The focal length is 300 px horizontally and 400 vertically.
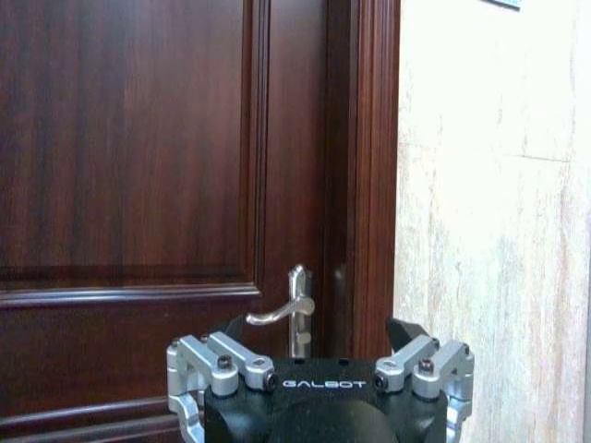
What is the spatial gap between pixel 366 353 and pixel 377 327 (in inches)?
1.38

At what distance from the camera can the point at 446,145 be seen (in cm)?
52.8

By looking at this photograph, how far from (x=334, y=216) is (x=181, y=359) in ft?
1.319

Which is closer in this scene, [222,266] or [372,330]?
[372,330]

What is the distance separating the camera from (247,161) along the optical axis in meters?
0.530

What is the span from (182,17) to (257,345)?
44.1 cm

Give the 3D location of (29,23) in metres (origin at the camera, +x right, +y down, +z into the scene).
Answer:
(-0.401, -0.222, 0.440)

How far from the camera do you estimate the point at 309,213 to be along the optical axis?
561 millimetres

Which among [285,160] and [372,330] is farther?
[285,160]

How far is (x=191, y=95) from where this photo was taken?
1.652 ft

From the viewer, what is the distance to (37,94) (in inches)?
17.47

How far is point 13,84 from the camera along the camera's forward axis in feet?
1.430

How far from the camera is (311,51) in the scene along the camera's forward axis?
55.8 centimetres

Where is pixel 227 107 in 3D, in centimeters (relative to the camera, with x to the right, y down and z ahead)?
(-12.7, -15.3, 52.0)

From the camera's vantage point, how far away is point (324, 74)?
0.565 m

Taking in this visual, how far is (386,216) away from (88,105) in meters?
0.484

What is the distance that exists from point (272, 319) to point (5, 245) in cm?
40.2

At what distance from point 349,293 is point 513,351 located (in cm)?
36.2

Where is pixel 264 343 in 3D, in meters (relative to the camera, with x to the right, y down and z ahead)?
(-0.066, 0.162, 0.540)

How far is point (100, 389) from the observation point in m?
0.469
